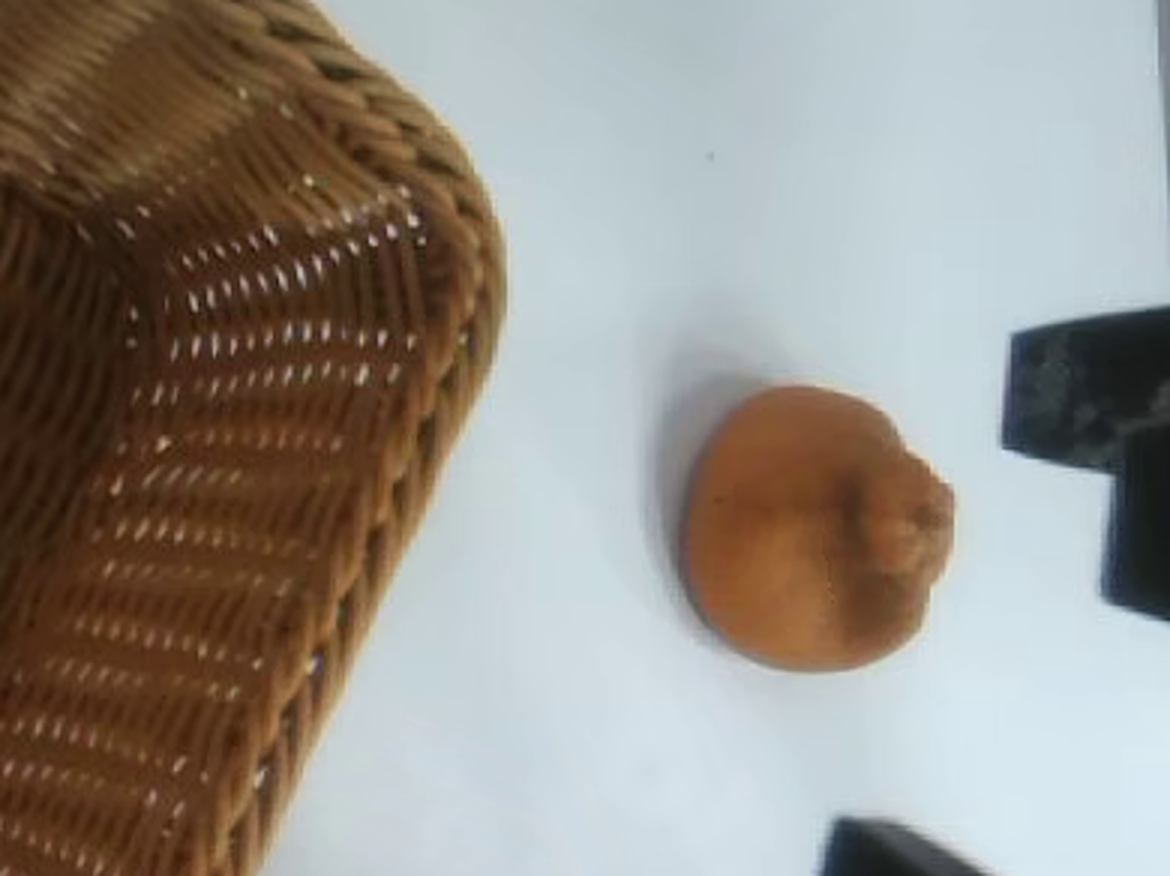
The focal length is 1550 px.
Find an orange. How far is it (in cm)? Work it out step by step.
Pixel: (811, 526)
Endpoints: (757, 662), (867, 402)
Size in the image = sqrt((867 - 757)**2 + (662 - 402)**2) = 282 px
Real size ~ 8.3 cm
Depth = focal length * real size / size in the image = 1550 * 8.3 / 282 = 45.6 cm
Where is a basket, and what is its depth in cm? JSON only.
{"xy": [295, 532], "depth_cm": 29.9}
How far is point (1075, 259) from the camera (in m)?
0.583
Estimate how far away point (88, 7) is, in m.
0.277
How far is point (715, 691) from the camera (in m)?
0.481
